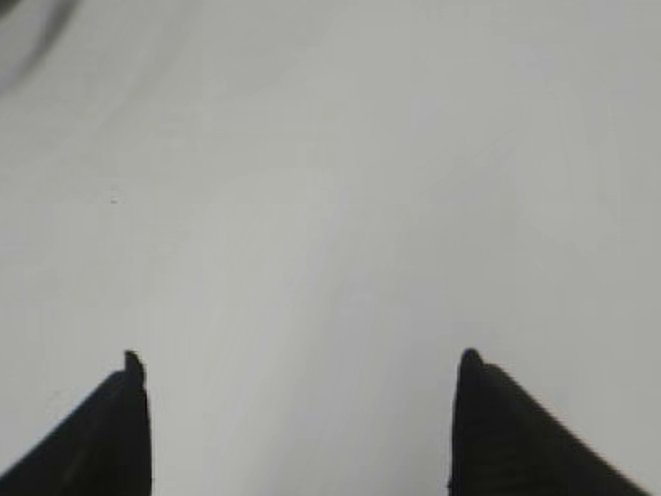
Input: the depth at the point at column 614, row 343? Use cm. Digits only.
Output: 39.0
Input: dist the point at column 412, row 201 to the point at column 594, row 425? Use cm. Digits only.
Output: 14.3
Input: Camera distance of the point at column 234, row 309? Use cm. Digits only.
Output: 37.9
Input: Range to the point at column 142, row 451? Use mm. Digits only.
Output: 111
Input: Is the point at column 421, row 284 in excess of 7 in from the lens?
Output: Yep
